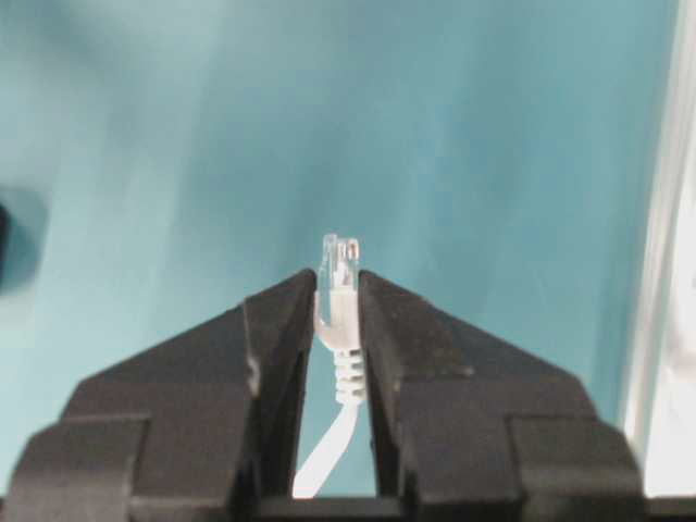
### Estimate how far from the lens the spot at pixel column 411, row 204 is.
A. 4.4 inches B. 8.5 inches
B

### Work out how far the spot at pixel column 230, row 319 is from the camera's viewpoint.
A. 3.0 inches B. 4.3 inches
B

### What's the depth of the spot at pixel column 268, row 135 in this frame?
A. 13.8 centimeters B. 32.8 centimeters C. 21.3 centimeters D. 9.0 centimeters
C

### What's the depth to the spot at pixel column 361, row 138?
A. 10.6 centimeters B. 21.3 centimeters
B

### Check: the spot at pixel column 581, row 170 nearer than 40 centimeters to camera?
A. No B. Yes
B

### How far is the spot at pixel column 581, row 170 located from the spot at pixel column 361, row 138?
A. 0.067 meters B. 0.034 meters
A

